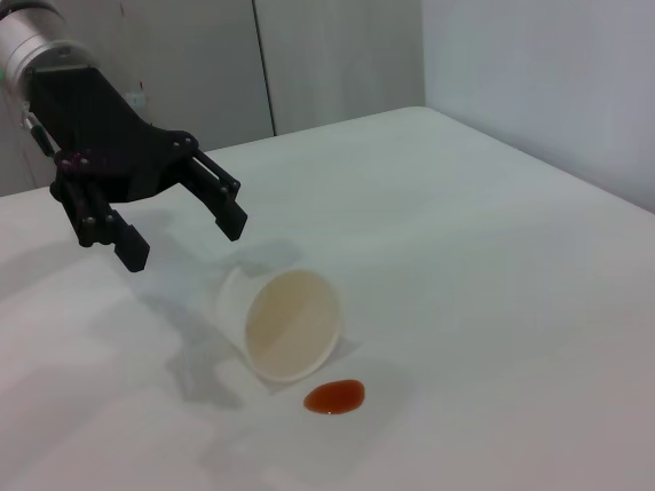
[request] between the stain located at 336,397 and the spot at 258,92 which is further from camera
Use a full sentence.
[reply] Of the stain located at 336,397 and the spot at 258,92, the more remote from the camera is the spot at 258,92.
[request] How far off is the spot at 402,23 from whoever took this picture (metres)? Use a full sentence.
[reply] Along the camera's viewing axis, the spot at 402,23 is 1.080 m out.
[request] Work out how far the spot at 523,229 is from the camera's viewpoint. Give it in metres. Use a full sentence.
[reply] The depth of the spot at 523,229 is 0.610 m.
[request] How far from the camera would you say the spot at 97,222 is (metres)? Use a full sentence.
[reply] Along the camera's viewing axis, the spot at 97,222 is 0.386 m out.
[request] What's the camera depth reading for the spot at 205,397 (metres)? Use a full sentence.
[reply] In camera coordinates, the spot at 205,397 has a depth of 0.445 m.
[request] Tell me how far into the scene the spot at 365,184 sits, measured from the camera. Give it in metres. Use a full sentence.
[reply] Measured from the camera, the spot at 365,184 is 0.728 m away.
